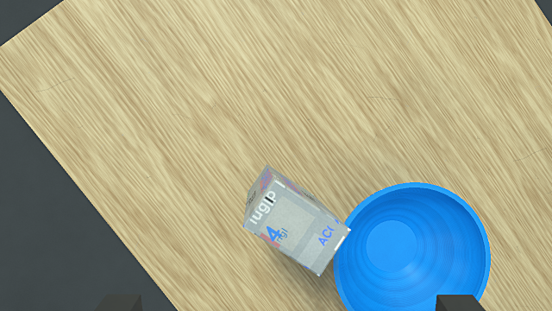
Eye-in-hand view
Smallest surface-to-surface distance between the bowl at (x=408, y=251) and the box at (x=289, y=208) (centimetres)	1.9
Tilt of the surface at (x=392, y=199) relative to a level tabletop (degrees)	49
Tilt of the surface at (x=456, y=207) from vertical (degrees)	22
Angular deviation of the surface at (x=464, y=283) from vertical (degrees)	30
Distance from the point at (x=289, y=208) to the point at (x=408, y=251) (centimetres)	15.1
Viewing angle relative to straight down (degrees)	4
